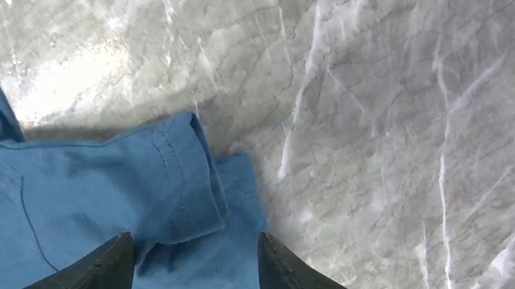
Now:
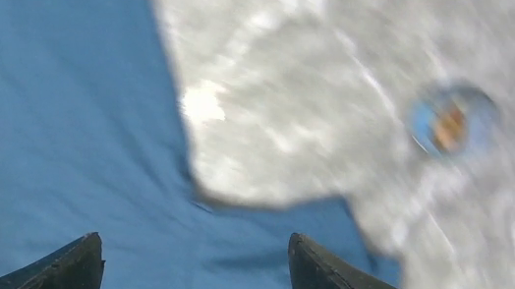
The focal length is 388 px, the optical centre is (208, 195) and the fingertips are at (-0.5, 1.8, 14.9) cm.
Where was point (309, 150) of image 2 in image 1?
[147, 18]
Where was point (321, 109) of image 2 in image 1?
out of view
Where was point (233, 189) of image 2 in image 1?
[58, 105]
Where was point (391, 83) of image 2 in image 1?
out of view
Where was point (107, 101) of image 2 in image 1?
out of view
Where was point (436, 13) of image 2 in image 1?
out of view
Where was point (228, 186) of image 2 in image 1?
[49, 103]
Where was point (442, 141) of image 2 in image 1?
out of view
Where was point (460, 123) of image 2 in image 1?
out of view
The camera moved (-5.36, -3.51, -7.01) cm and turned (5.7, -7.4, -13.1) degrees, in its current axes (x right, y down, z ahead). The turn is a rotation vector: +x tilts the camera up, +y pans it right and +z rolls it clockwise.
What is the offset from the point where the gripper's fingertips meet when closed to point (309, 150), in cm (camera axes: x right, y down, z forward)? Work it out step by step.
Match in image 1: (147, 18)
Lens distortion: small
Without the rotation = (147, 18) rotated by (-5.7, 7.4, 13.1) degrees = (234, 60)
Parallax in y = 60 - 150 = -90 px
Pixels from centre = 60 - 195 = -135 px
Depth = (focal length * move down - pixels from centre * move ahead) / parallax = (388 * (-3.51) - (-135) * (-7.01)) / (-90) = (-1361.88 - 946.35) / (-90) = -2308.23 / (-90) = 25.6 cm
Right of the camera = (x - centre x) * depth / focal length = (309 - 208) * 25.6 / 388 = 6.7 cm
Down from the camera = (y - centre y) * depth / focal length = (150 - 195) * 25.6 / 388 = -3.0 cm
Offset = (right, down, depth) - fingertips = (6.7, -3.0, 25.6) - (-0.5, 1.8, 14.9) = (7.2, -4.8, 10.7) cm
Between the fingers? no
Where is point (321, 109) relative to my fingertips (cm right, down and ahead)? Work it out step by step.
Match in image 1: out of view, so can't triangulate
Depth by eye ~ 24.4 cm
Right of the camera = (x - centre x) * depth / focal length = (321 - 208) * 24.4 / 388 = 7.1 cm
Down from the camera = (y - centre y) * depth / focal length = (109 - 195) * 24.4 / 388 = -5.4 cm
Offset = (right, down, depth) - fingertips = (7.1, -5.4, 24.4) - (-0.5, 1.8, 14.9) = (7.6, -7.2, 9.5) cm
Between the fingers? no
